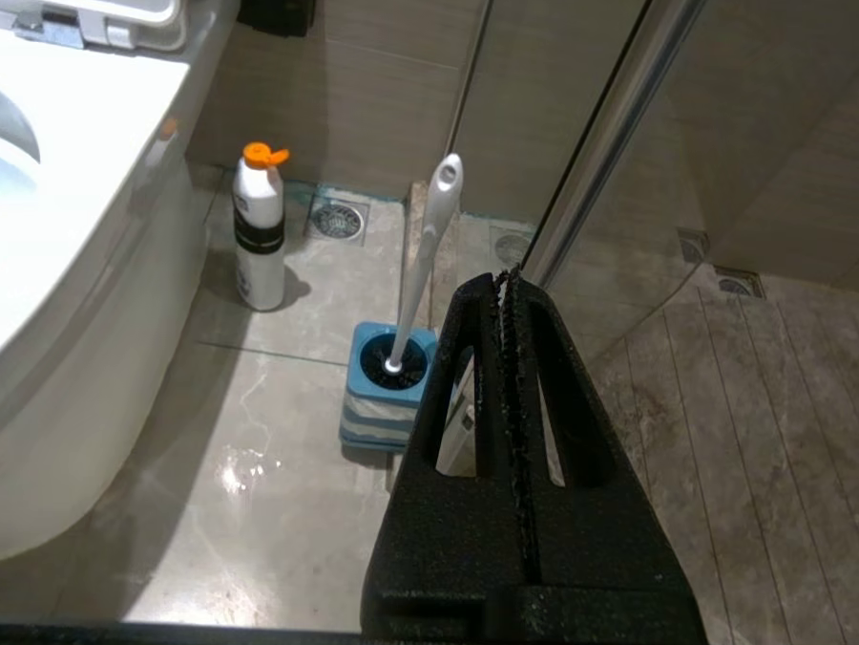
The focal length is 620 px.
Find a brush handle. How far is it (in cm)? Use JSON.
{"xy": [450, 175], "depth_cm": 51.6}
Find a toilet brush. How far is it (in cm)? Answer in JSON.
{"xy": [390, 347], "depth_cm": 72.8}
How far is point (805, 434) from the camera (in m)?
0.98
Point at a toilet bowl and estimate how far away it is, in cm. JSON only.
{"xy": [17, 235], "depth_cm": 42.4}
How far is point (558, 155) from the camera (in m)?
1.01
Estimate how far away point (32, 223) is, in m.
0.43
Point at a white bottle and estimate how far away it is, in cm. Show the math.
Position in the image: (259, 182)
Endpoints: (235, 225), (283, 227)
Size in pixels = √((283 - 235)² + (227 - 225)²) = 48 px
Real size ≈ 6.1 cm
Distance from the camera = focal length × real size / size in pixels = 620 × 6.1 / 48 = 78.8 cm
